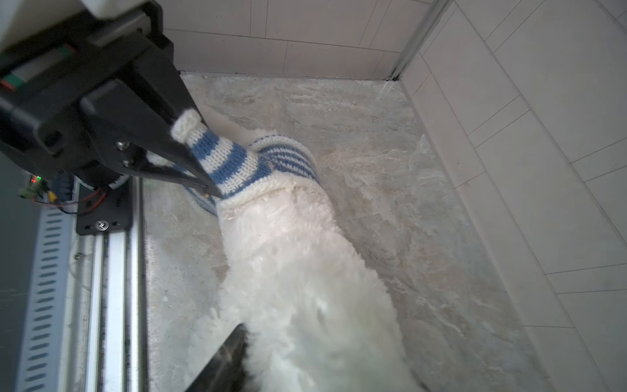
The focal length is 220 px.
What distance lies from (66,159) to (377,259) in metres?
0.454

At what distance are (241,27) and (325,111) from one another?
0.876 ft

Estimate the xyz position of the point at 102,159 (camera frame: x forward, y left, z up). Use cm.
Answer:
(13.6, 12.3, 3.0)

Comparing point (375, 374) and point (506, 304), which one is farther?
point (506, 304)

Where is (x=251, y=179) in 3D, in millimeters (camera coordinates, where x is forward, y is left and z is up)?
(127, 29, 17)

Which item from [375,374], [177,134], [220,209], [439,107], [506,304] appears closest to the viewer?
[375,374]

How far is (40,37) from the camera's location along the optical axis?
90 millimetres

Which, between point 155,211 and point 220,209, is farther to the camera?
point 155,211

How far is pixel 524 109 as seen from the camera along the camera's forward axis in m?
0.456

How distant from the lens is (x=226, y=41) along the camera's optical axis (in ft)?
1.766

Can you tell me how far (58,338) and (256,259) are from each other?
38.5cm

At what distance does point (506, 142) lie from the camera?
0.490 m

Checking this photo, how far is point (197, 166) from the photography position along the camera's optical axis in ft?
0.419

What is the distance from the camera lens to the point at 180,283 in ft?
1.167

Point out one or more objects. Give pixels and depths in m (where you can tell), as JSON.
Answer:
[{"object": "teddy bear", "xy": [298, 271]}, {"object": "striped shirt", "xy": [234, 166], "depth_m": 0.124}]

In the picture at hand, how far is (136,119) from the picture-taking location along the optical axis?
0.352 ft

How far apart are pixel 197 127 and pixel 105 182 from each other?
357 millimetres

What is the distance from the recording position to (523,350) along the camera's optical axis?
46.4 centimetres
